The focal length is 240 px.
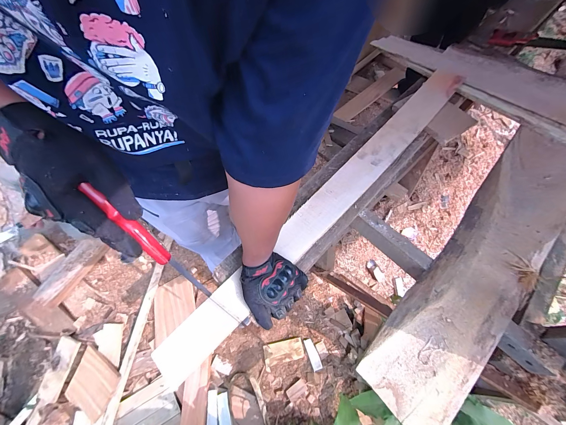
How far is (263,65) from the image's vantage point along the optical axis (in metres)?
0.18

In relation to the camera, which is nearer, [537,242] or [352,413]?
[537,242]

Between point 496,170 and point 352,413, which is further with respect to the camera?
point 352,413

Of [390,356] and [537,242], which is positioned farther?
[537,242]

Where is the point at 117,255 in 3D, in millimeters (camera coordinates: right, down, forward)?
(-869, 225, 1271)

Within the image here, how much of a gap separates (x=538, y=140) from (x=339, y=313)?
3.056 feet

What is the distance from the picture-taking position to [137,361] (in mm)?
1075

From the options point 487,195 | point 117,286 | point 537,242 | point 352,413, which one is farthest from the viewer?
point 117,286

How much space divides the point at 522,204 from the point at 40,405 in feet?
6.33

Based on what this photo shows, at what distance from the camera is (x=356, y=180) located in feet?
2.00

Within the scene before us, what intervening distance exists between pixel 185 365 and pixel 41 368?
1.31 meters

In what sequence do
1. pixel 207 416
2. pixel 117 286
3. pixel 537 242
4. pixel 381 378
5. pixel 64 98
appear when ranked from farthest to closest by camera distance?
1. pixel 117 286
2. pixel 207 416
3. pixel 537 242
4. pixel 381 378
5. pixel 64 98

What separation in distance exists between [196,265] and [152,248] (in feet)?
3.22

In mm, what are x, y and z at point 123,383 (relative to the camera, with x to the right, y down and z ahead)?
(-671, 720, 1023)

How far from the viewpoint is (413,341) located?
0.47m

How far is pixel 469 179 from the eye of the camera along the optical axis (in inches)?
53.29

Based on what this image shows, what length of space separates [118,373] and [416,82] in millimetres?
1585

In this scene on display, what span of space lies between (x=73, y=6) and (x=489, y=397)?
105.8 centimetres

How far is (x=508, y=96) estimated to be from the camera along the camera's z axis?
69.7 cm

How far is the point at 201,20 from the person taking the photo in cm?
15.2

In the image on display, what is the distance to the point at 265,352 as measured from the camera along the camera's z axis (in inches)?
40.44

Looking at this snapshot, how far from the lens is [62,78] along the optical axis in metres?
0.21

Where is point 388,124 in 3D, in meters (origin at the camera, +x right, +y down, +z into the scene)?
(0.294, -0.245, 0.676)
